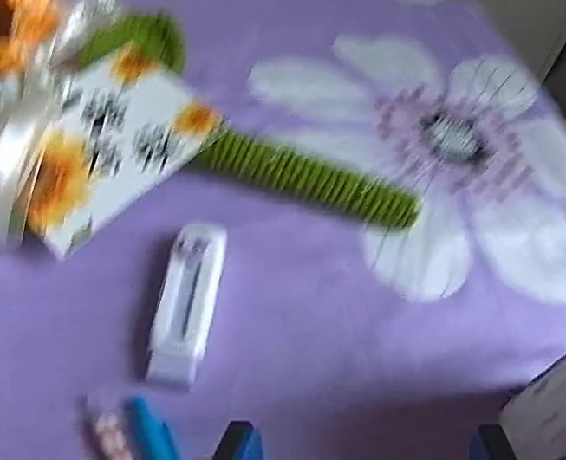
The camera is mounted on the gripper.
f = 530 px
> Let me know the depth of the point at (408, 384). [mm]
232 mm
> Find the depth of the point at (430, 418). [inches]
8.8 in
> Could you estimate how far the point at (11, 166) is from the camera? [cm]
22.3 cm
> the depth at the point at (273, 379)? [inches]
9.0 in
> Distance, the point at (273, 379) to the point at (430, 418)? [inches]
2.9 in
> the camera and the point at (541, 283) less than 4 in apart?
no
